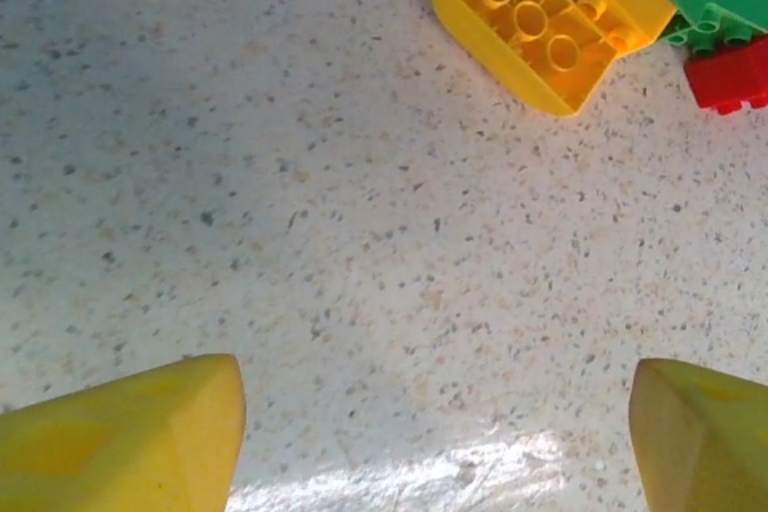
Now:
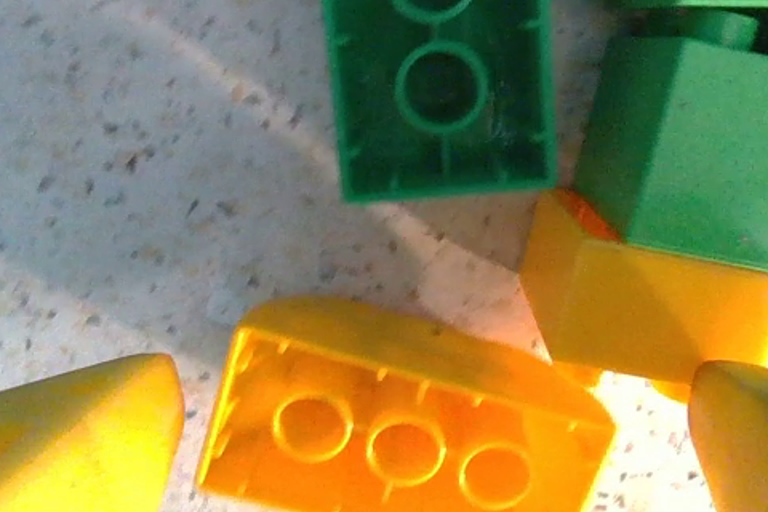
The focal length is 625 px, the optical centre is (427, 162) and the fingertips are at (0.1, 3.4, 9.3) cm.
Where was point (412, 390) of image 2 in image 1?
out of view
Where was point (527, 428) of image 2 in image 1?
[580, 34]
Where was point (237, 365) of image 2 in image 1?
out of view
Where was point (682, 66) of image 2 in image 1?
out of view
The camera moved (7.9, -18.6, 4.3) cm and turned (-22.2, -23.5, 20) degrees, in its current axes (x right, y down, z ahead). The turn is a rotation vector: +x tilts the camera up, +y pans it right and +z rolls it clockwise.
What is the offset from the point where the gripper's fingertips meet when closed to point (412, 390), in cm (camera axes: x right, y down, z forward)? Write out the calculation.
Match in image 1: out of view, so can't triangulate
Depth by eye ≈ 10.2 cm
Right of the camera = (x - centre x) × depth / focal length = (412 - 427) × 10.2 / 625 = -0.2 cm
Down from the camera = (y - centre y) × depth / focal length = (390 - 162) × 10.2 / 625 = 3.7 cm
From the fingertips = (right, down, depth) - fingertips = (-0.2, 3.7, 10.2) - (0.1, 3.4, 9.3) = (-0.3, 0.3, 0.9) cm
Between the fingers? maybe
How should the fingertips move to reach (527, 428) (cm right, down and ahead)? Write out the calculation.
Match in image 1: (580, 34)
Lens distortion: small
Without the rotation = (580, 34) rotated by (22.2, 23.5, -20) degrees = (836, -453)
Shift in y = -453 - 428 = -881 px
Pixels from centre = -453 - 162 = -615 px
Depth = (focal length × move down - pixels from centre × move ahead) / shift = (625 × (-18.6) - (-615) × 4.3) / (-881) = (-11625 - (-2644.5)) / (-881) = -8980.5 / (-881) = 10.2 cm
Right of the camera = (x - centre x) × depth / focal length = (527 - 427) × 10.2 / 625 = 1.6 cm
Down from the camera = (y - centre y) × depth / focal length = (428 - 162) × 10.2 / 625 = 4.3 cm
From the fingertips = (right, down, depth) - fingertips = (1.6, 4.3, 10.2) - (0.1, 3.4, 9.3) = (1.5, 0.9, 0.9) cm
Between the fingers? maybe
